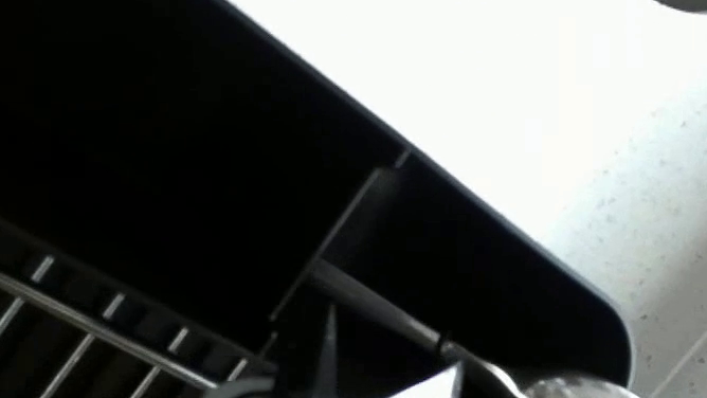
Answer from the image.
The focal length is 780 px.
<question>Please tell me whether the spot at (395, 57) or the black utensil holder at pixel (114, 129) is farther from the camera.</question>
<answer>spot at (395, 57)</answer>
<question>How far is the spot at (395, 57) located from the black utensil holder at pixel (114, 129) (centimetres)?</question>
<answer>22.1</answer>
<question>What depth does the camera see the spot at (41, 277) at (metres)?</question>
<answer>0.174</answer>
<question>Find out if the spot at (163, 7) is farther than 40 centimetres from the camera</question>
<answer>No</answer>
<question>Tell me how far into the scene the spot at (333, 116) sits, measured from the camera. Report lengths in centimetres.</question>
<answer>16.6</answer>
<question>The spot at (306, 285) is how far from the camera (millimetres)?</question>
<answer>179</answer>
